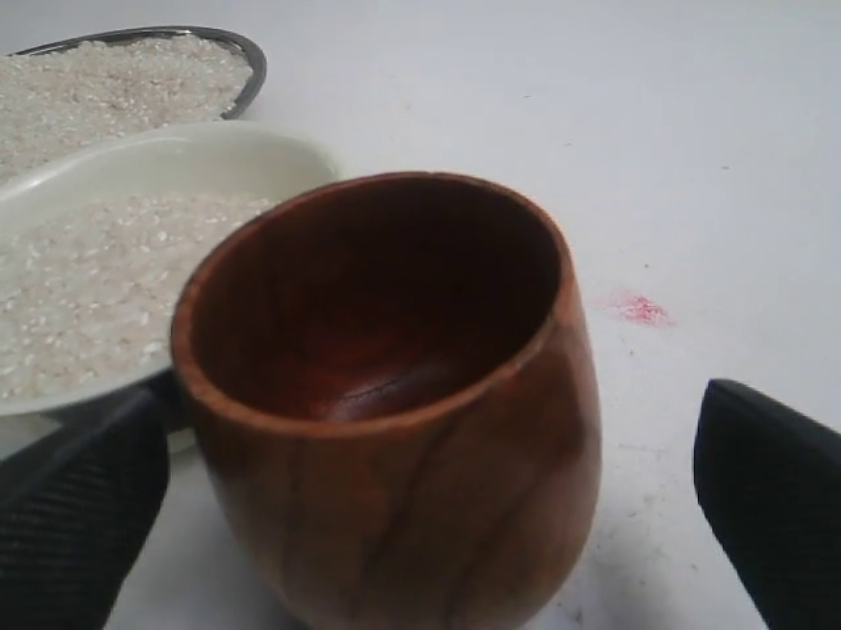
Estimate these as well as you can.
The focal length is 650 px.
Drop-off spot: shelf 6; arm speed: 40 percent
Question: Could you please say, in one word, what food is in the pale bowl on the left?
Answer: Rice

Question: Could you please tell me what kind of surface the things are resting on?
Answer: A white, slightly marked surface

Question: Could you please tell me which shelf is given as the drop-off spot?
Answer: The drop-off spot is shelf 6.

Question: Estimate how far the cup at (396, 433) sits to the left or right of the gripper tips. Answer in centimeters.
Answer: Left by 0.5 cm.

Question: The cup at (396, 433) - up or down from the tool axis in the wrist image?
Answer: Up.

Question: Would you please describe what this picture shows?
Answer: An empty brown wooden cup stands between two black gripper fingers on a white surface, with a pale bowl of rice and a metal dish of rice to the left.

